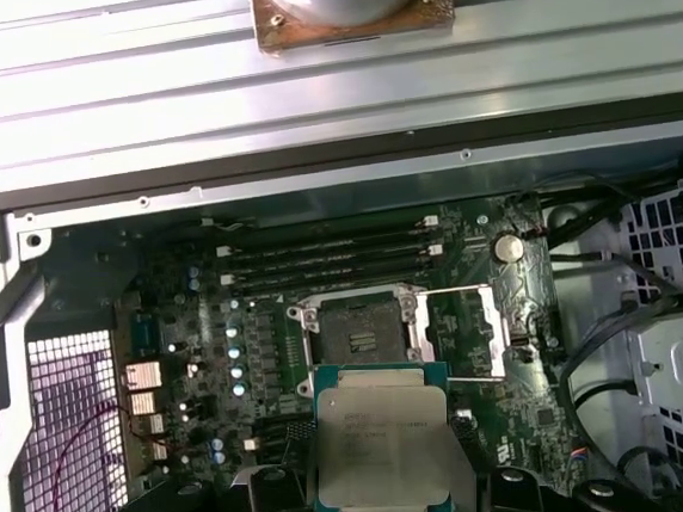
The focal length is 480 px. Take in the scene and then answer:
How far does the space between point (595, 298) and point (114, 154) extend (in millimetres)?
392

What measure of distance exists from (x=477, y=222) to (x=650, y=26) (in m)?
0.22

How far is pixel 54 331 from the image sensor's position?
0.842ft

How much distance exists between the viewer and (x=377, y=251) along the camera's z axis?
343 mm

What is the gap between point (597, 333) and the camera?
0.929ft

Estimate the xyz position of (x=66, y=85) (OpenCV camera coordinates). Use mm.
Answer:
(-223, -138, 386)

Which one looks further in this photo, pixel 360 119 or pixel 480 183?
pixel 360 119

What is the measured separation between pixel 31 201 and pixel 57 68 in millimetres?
246

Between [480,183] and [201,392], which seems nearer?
[480,183]

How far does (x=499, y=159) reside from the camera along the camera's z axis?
0.20 m

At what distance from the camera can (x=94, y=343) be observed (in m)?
0.29

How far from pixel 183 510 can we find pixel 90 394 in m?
0.22

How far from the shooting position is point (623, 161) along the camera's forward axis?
29.1 cm

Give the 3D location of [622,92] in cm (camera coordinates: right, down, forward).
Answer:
(22.1, -12.9, 36.3)

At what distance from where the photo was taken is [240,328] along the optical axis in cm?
34.4

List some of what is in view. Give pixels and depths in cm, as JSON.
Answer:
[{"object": "cpu cover", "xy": [466, 329], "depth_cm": 33.8}]

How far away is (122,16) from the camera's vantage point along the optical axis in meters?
0.39

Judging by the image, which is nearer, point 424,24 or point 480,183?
point 480,183
